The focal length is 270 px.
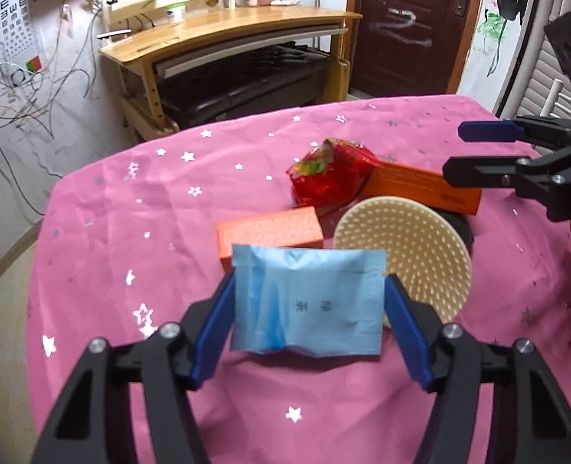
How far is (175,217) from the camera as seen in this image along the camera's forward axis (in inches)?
6.84

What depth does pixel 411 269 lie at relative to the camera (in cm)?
12.0

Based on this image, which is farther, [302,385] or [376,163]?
[376,163]

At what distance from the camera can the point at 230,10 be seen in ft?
3.400

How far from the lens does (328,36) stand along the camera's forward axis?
1602 mm

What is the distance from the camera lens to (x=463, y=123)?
0.176 m

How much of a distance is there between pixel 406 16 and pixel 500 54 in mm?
667

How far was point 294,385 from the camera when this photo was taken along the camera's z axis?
0.111 meters

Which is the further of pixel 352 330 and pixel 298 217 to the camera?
pixel 298 217

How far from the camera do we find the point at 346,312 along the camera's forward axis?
0.113 m

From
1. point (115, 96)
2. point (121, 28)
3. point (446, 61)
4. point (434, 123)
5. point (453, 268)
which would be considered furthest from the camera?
point (446, 61)

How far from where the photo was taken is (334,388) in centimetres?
10.9

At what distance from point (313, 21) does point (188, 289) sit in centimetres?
119.4

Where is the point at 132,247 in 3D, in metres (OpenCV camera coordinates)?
(-0.103, 0.012, 0.159)

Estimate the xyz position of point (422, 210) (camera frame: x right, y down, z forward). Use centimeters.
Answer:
(6.4, -0.9, 11.2)

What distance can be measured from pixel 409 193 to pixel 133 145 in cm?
155.6

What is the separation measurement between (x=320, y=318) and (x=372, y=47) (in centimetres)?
203.6

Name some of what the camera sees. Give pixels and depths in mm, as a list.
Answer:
- pink tablecloth (112, 245): 159 mm
- blue packet (307, 301): 114 mm
